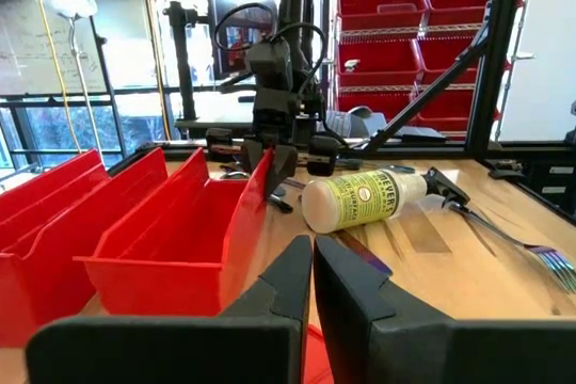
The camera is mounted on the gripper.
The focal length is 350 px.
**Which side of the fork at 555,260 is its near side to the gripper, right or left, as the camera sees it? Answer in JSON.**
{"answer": "left"}

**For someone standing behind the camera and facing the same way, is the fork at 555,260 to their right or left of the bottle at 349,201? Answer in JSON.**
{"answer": "right"}

